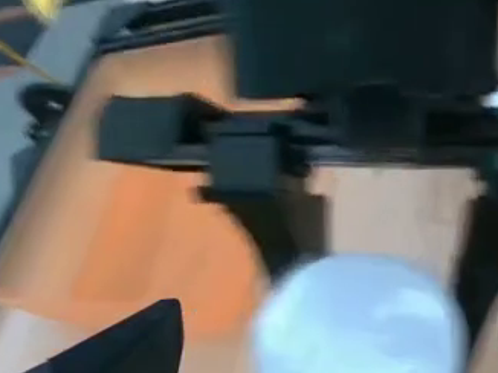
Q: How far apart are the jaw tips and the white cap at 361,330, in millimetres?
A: 6 millimetres
